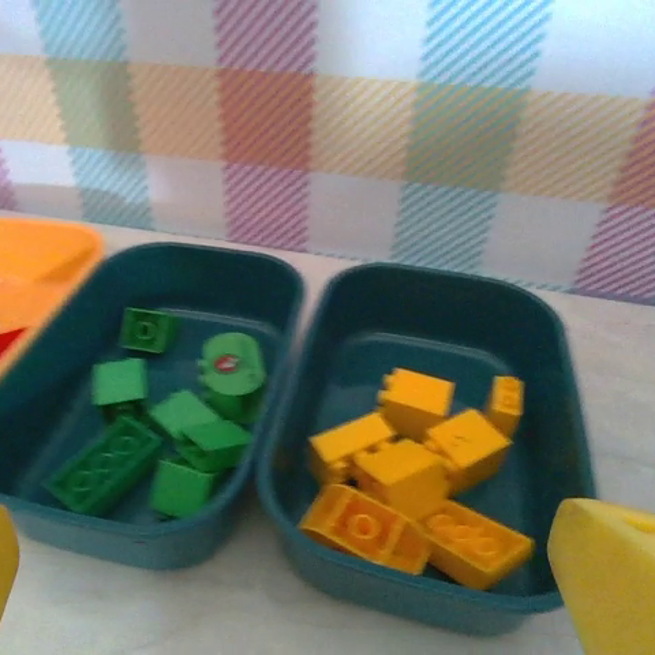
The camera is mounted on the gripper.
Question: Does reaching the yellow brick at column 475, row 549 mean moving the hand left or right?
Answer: right

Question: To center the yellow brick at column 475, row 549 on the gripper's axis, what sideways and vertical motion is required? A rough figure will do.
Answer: right by 10 centimeters, then down by 15 centimeters

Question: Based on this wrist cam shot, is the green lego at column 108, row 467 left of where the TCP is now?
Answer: yes

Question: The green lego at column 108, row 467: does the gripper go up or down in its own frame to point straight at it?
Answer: down

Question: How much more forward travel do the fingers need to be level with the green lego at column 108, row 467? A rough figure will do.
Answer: approx. 19 centimeters

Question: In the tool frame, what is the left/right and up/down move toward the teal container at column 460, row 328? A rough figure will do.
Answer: right by 14 centimeters, then down by 11 centimeters

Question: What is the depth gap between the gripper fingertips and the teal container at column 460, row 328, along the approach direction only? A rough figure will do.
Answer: approx. 31 centimeters

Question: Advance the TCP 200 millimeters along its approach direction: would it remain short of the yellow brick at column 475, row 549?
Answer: no

